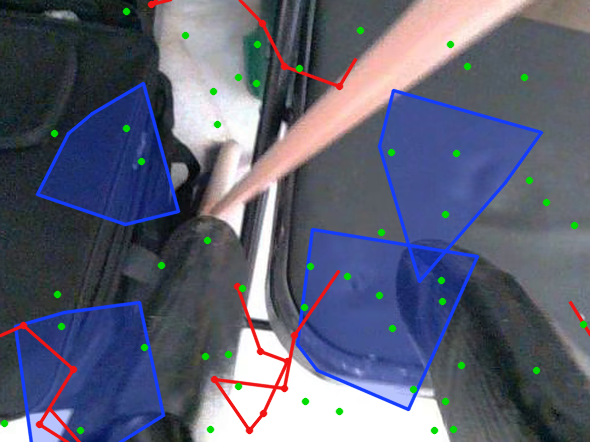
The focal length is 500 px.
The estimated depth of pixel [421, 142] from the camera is thirty-eight centimetres.
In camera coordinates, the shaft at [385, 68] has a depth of sixteen centimetres.
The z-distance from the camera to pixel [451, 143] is thirty-eight centimetres.
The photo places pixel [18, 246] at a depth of forty-seven centimetres.
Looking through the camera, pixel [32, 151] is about fifty-one centimetres away.
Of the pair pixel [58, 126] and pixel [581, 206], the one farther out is pixel [58, 126].
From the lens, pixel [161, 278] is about eight centimetres away.
